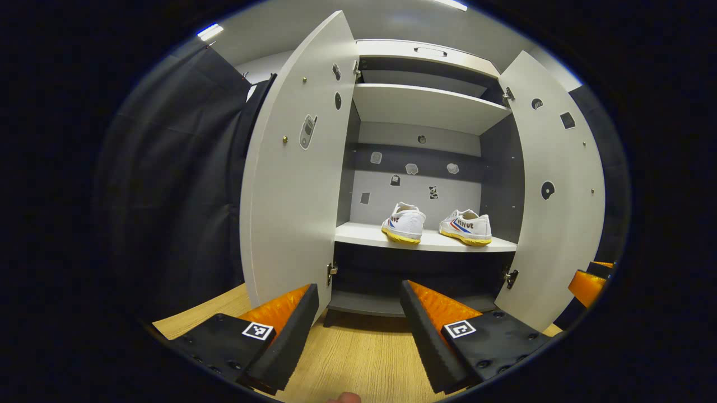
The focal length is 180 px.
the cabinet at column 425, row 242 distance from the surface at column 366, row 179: 0.356m
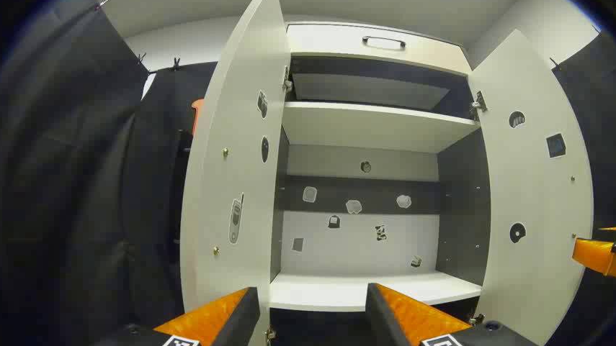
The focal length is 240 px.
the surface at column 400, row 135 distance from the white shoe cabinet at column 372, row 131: 0.078m
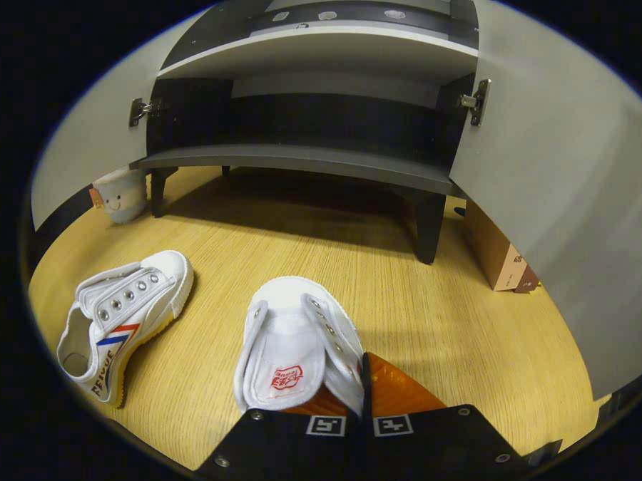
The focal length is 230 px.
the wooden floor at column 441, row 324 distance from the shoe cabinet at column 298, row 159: 0.249m
